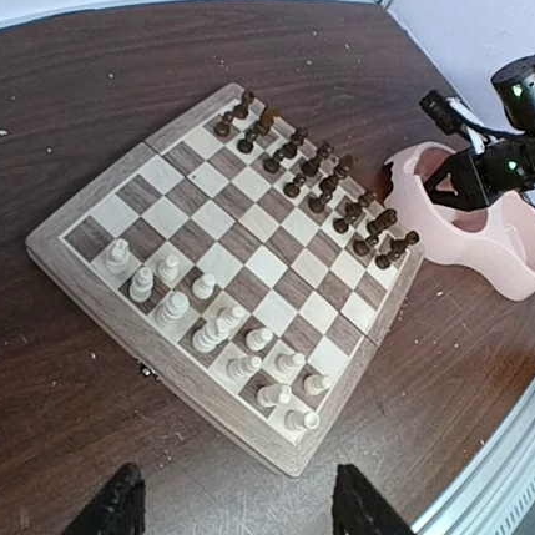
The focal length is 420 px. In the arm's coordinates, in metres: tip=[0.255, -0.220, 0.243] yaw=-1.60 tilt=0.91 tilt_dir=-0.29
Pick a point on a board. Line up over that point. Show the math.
Board: pixel (183, 196)
Spot straight below the gripper: (145, 460)
Error right in the image: about 0.013 m
Error up in the image: about 0.219 m
Image right, in the arm's axes = (cos(yaw), sin(yaw)) = (cos(-1.60), sin(-1.60)) = (-0.029, -1.000)
Image up, in the arm's axes = (-sin(yaw), cos(yaw)) = (1.000, -0.029)
Move = error right * image right + error up * image up = 0.013 * (-0.029, -1.000) + 0.219 * (1.000, -0.029) = (0.219, -0.019) m
New position = tip + move = (0.255, -0.220) + (0.219, -0.019) = (0.474, -0.239) m
Distance to move = sqrt(0.219^2 + (-0.019)^2) = 0.220 m
Lined up to begin with (within 0.02 m)? 0.220 >= 0.02, so no
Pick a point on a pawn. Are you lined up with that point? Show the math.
Pawn: pixel (272, 395)
Spot straight below the gripper: (145, 460)
Error right in the image: about 0.084 m
Error up in the image: about 0.050 m
Image right, in the arm's axes = (cos(yaw), sin(yaw)) = (cos(-1.60), sin(-1.60)) = (-0.029, -1.000)
Image up, in the arm's axes = (-sin(yaw), cos(yaw)) = (1.000, -0.029)
Move = error right * image right + error up * image up = 0.084 * (-0.029, -1.000) + 0.050 * (1.000, -0.029) = (0.048, -0.085) m
New position = tip + move = (0.255, -0.220) + (0.048, -0.085) = (0.303, -0.305) m
Distance to move = sqrt(0.048^2 + (-0.085)^2) = 0.098 m
Lined up (within 0.02 m)? 0.098 >= 0.02, so no
